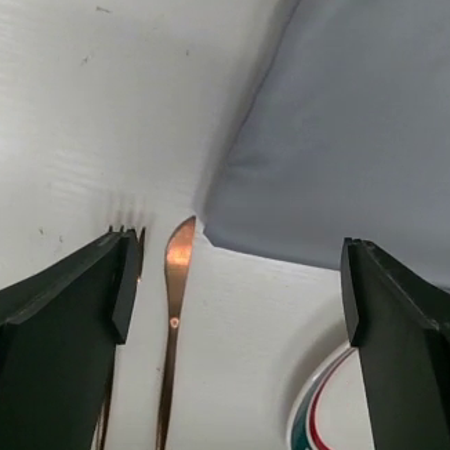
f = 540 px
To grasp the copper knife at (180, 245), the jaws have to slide left.
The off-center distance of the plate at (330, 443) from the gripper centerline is 2.5 inches right.
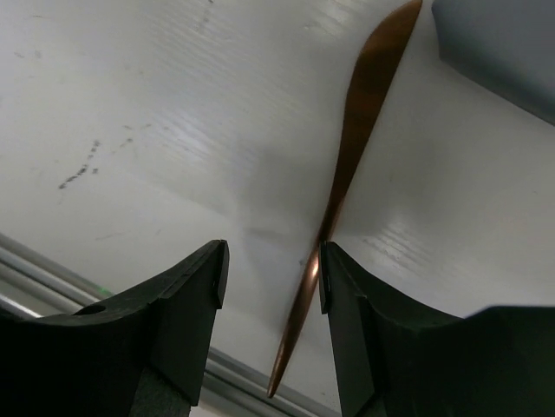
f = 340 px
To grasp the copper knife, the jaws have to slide right.
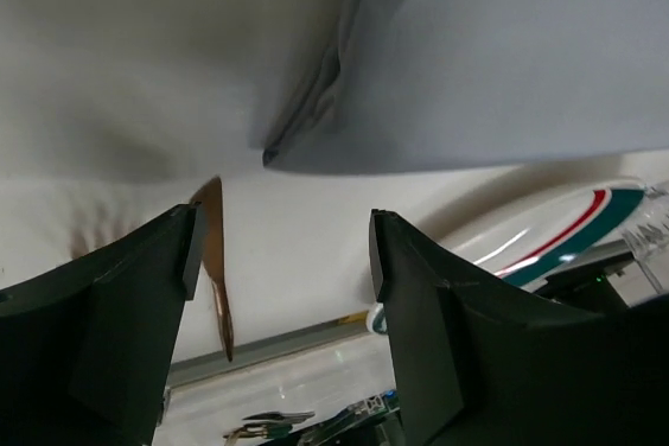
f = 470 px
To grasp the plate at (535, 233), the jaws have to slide right.
